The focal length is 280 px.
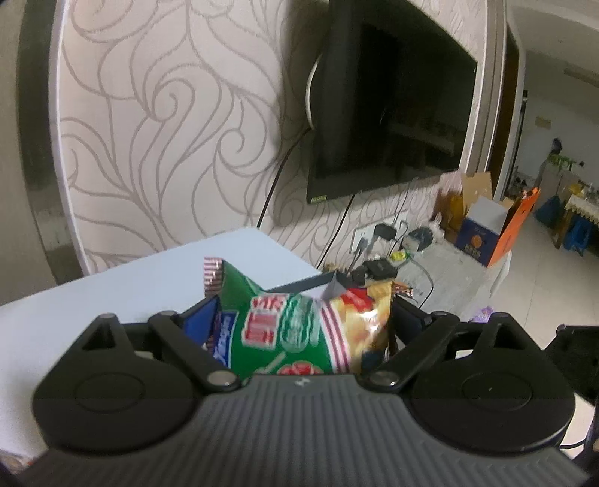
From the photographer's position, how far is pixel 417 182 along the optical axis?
106.3cm

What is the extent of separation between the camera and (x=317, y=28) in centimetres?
48.8

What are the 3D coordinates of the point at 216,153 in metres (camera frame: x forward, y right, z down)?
(0.483, -0.162, -0.145)

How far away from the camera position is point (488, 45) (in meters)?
1.135

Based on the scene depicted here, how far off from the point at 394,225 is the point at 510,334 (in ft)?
3.251

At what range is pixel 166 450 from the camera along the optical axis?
0.116ft

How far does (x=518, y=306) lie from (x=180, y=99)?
7.420 feet

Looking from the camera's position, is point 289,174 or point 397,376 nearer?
point 397,376

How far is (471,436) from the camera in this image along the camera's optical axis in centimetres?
3.6

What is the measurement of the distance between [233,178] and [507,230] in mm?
1181

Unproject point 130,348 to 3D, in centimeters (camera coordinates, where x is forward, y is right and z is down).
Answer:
(6.6, -5.2, 3.5)

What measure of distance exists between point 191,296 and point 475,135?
1.747 m

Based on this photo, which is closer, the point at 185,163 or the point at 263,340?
the point at 263,340

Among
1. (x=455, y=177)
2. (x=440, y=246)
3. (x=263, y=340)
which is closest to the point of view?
(x=263, y=340)

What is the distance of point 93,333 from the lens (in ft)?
0.228

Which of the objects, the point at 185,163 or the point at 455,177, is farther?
the point at 455,177

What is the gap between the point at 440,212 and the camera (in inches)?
50.02

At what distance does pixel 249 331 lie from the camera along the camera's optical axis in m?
0.105

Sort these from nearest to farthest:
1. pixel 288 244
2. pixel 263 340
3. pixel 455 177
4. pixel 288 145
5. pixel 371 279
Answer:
1. pixel 263 340
2. pixel 288 145
3. pixel 288 244
4. pixel 371 279
5. pixel 455 177

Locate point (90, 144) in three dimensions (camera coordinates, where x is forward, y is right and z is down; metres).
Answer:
(0.321, -0.331, -0.135)

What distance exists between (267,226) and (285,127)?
226 mm

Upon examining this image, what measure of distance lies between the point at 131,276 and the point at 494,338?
369 mm

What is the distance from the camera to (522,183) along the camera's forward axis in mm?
3792
